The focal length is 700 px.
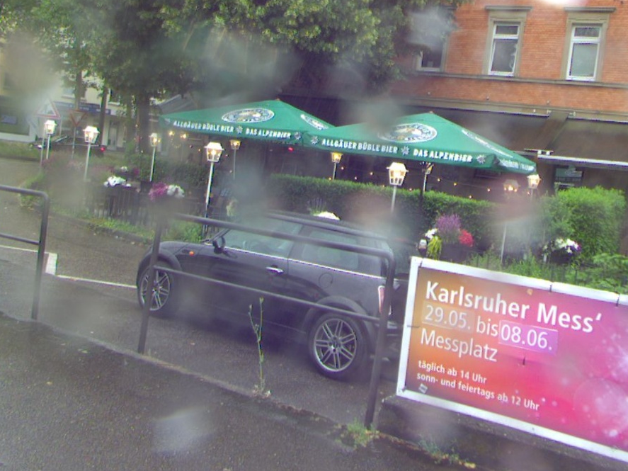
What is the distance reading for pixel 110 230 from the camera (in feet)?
51.6

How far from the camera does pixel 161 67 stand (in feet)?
68.0

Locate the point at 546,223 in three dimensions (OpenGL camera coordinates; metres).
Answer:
(3.83, 0.20, -11.47)

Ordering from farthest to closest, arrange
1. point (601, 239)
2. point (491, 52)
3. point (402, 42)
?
point (491, 52)
point (402, 42)
point (601, 239)

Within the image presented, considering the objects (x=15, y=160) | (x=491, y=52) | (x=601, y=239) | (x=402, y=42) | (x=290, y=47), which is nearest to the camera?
(x=601, y=239)

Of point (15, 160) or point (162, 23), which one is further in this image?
point (15, 160)

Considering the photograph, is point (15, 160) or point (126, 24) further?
point (15, 160)

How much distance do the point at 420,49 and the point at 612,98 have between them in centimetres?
685

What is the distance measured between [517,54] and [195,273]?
66.3 feet

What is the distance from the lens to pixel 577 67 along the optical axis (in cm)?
2393

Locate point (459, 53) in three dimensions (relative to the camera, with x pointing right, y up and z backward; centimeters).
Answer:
(547, 657, -2571)

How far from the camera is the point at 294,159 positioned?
29358 mm

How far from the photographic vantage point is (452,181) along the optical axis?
85.4 feet

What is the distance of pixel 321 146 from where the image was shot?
14.3m

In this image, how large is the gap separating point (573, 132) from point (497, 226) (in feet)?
22.6

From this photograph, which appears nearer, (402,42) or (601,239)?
(601,239)

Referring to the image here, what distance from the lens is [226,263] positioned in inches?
294

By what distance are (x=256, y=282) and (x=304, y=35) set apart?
12.5 meters

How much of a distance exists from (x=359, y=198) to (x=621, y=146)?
859 cm

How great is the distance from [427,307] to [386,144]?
6899mm

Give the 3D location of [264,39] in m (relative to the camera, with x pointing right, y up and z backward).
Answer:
(-1.27, 4.88, -17.77)

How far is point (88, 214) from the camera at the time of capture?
16794mm

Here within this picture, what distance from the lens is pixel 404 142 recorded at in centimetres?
1368
